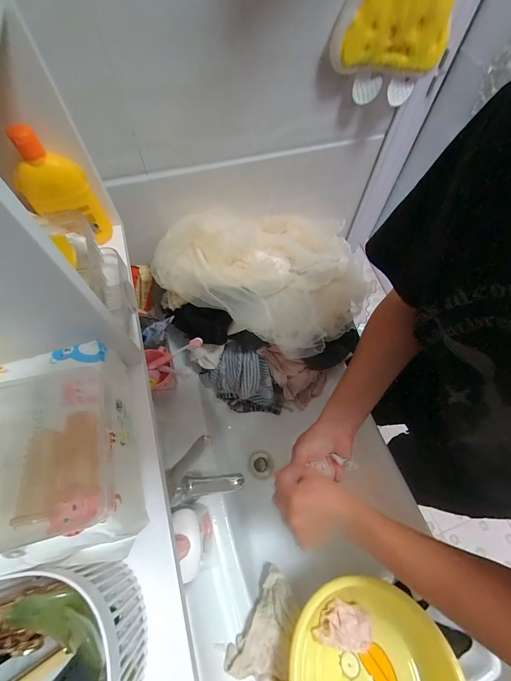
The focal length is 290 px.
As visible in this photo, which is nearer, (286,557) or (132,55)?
(132,55)

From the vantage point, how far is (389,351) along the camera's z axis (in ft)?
1.50

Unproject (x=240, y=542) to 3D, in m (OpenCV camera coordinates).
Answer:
(-0.034, 0.452, 0.640)

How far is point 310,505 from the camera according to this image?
0.39 metres

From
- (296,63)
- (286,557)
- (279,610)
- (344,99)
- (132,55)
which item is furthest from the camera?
(286,557)

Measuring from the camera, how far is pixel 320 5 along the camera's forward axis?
1.124 feet

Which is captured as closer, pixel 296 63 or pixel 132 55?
pixel 132 55

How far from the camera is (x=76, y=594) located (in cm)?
16.2

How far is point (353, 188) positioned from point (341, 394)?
41.3 cm

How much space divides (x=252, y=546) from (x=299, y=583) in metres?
0.15

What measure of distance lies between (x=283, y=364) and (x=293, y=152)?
1.308 feet

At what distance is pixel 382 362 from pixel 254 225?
36.1cm

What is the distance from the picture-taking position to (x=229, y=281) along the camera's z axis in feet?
1.64

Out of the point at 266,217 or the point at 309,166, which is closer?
the point at 309,166

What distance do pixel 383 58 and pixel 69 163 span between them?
0.42 m

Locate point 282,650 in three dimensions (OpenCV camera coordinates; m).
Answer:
(0.042, 0.488, 0.450)

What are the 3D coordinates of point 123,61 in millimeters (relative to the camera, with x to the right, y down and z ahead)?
(-146, -309, 316)

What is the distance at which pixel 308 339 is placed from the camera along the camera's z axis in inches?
21.61

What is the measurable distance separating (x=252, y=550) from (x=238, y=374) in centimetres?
38.8

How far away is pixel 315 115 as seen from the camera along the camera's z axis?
44.8 cm

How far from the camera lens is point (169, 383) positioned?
1.842 feet

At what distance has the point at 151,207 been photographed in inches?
19.60

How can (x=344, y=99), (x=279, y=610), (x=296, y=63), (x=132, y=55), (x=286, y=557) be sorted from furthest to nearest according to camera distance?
(x=286, y=557), (x=279, y=610), (x=344, y=99), (x=296, y=63), (x=132, y=55)
